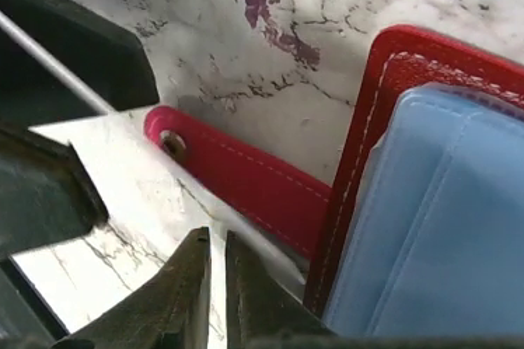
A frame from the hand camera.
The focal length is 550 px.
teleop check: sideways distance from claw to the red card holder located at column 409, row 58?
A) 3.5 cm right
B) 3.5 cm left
A
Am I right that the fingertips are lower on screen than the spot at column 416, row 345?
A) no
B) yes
A
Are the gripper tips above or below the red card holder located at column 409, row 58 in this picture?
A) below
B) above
A
